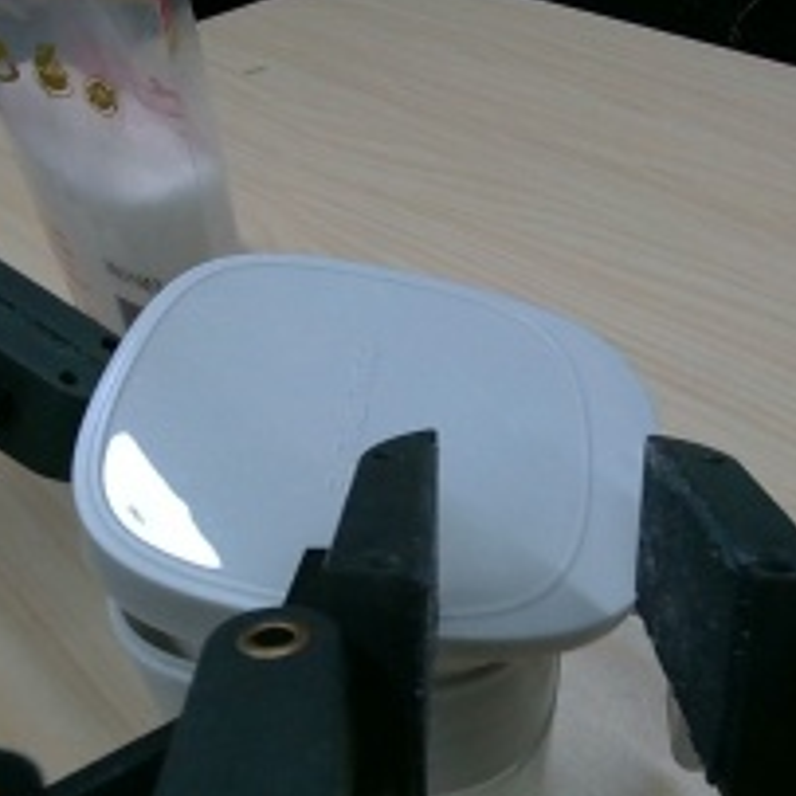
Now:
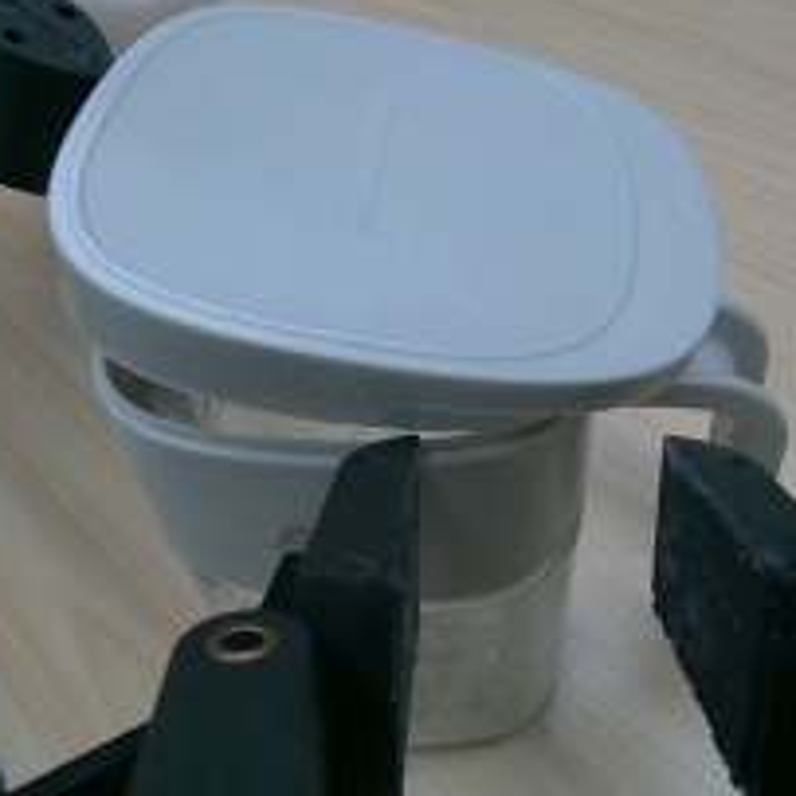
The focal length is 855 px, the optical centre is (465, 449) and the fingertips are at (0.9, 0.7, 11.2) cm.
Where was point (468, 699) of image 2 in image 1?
out of view
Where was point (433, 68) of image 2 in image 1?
[419, 305]
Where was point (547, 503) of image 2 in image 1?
[526, 696]
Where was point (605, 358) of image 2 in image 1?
[562, 609]
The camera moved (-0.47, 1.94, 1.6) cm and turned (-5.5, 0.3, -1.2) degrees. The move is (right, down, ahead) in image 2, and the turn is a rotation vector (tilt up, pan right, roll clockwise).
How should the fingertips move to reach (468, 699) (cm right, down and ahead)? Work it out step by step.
In image 1: out of view, so can't triangulate
Depth by eye ≈ 17.3 cm
Right of the camera = (x − centre x) × depth ÷ focal length = (468 − 465) × 17.3 ÷ 855 = 0.1 cm
Down from the camera = (y − centre y) × depth ÷ focal length = (699 − 449) × 17.3 ÷ 855 = 5.1 cm
Offset = (right, down, depth) − fingertips = (0.1, 5.1, 17.3) − (0.9, 0.7, 11.2) = (-0.8, 4.4, 6.1) cm
Is that point where the fingertips would close? no
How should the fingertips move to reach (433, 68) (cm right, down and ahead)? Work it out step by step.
In image 1: (419, 305)
Lens distortion: small
Without the rotation = (419, 305) rotated by (5.5, -0.3, 1.2) degrees = (417, 218)
Parallax in y = 218 − 68 = 150 px
Pixels from centre = 218 − 449 = -231 px
Depth = (focal length × move down − pixels from centre × move ahead) ÷ parallax = (855 × 1.94 − (-231) × 1.6) ÷ 150 = (1658.7 − (-369.6)) ÷ 150 = 2028.3 ÷ 150 = 13.5 cm
Right of the camera = (x − centre x) × depth ÷ focal length = (433 − 465) × 13.5 ÷ 855 = -0.5 cm
Down from the camera = (y − centre y) × depth ÷ focal length = (68 − 449) × 13.5 ÷ 855 = -6.0 cm
Offset = (right, down, depth) − fingertips = (-0.5, -6.0, 13.5) − (0.9, 0.7, 11.2) = (-1.4, -6.7, 2.3) cm
Is that point where the fingertips would close? no
